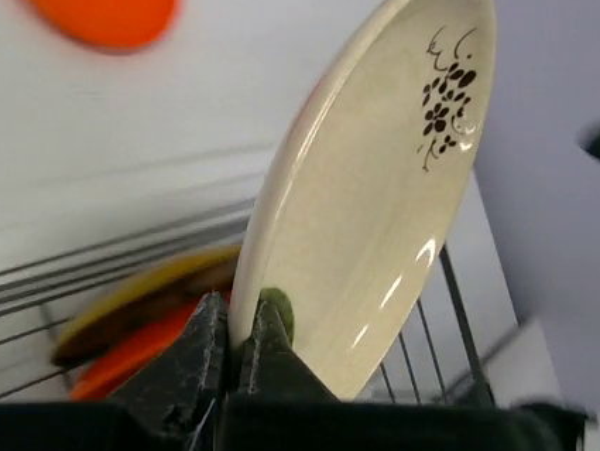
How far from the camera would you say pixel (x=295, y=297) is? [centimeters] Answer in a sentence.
From the lens, pixel (x=295, y=297) is about 16.8cm away.

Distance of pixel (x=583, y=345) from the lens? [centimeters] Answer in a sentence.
From the lens, pixel (x=583, y=345) is about 80.8cm away.

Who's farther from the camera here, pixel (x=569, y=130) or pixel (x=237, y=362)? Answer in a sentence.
Between pixel (x=569, y=130) and pixel (x=237, y=362), the more distant from the lens is pixel (x=569, y=130).

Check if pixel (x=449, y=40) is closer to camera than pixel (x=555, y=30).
Yes

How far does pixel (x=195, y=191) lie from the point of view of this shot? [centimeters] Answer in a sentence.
The distance from the camera to pixel (x=195, y=191) is 46.2cm.

